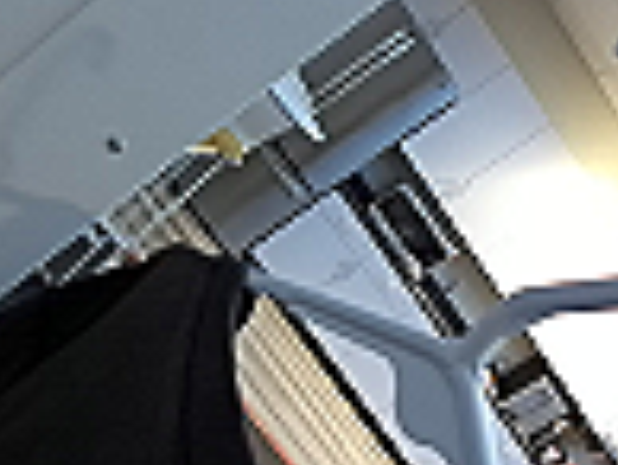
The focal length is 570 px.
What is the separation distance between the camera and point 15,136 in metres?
0.347

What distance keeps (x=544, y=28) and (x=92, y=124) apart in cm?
368.5

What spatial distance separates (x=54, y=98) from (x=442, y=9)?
3.486 meters

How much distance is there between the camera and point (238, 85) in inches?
13.23

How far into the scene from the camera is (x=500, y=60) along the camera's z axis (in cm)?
346.3

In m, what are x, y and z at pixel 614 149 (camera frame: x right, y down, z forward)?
(1.939, -0.527, 3.515)

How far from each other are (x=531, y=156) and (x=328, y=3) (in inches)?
139.39

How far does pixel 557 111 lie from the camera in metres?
3.518

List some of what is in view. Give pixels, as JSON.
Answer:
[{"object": "black garment", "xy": [60, 410]}, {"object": "hanger", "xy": [525, 308]}]

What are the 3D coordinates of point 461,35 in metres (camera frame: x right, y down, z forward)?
(0.928, -1.192, 3.458)

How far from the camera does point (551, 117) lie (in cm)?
352.8

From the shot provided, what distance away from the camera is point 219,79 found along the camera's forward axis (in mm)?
336

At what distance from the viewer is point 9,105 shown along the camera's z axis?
0.344 m

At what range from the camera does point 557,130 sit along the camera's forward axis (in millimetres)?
3531

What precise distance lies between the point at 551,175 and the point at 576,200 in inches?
9.60
